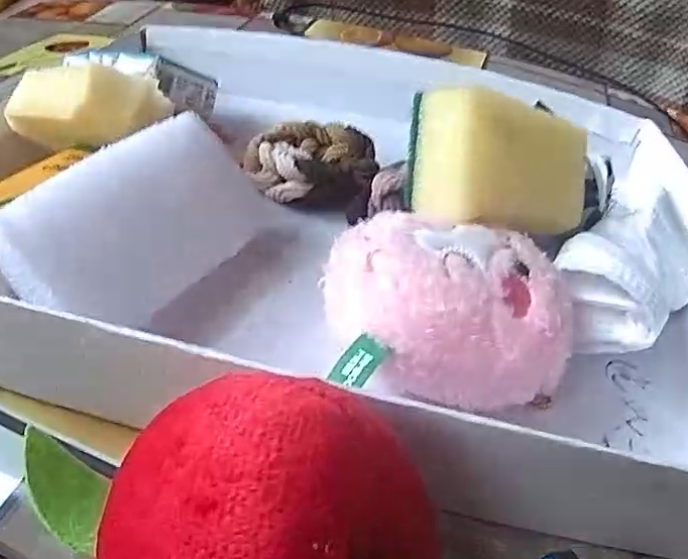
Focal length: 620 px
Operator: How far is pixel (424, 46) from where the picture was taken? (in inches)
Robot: 20 inches
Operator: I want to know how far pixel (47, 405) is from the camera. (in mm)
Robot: 158 millimetres
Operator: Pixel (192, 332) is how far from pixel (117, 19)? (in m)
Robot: 0.46 metres
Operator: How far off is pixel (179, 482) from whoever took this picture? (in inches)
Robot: 3 inches
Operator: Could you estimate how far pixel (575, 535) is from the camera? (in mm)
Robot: 142 millimetres
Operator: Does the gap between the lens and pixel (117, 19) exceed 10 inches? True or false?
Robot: True
